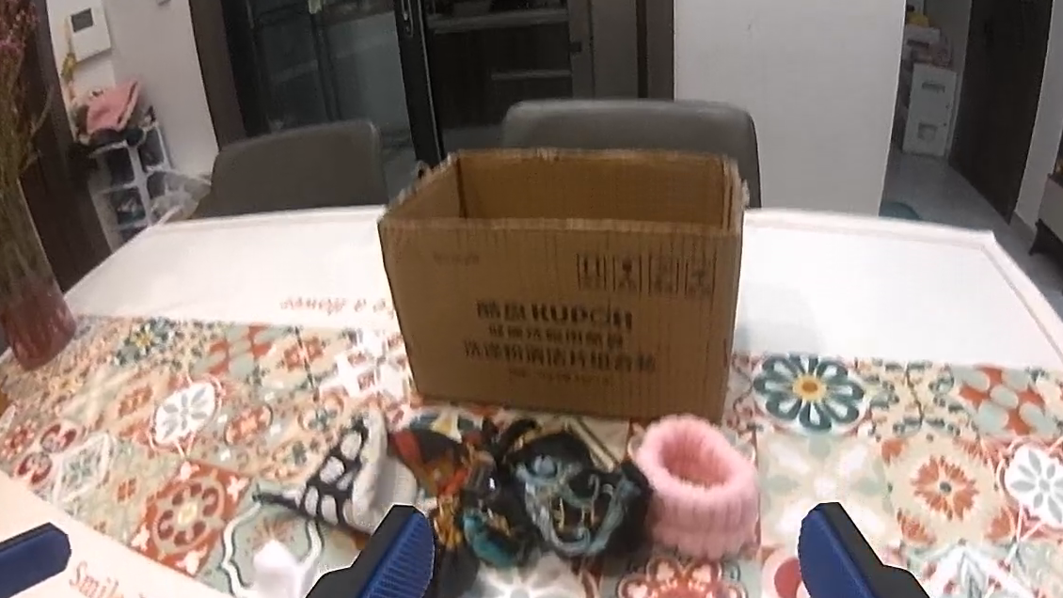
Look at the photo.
If the box at <550, 281> were set centered on the pink knitted cuff at <702, 511>, would some of the pink knitted cuff at <702, 511> still show around it when seen from above? no
Would the pink knitted cuff at <702, 511> be on the right or left hand side of a person looking over the camera's shoulder? right
Would you advise leaving a bigger empty area for the box at <550, 281> than for the pink knitted cuff at <702, 511> on a desk? yes
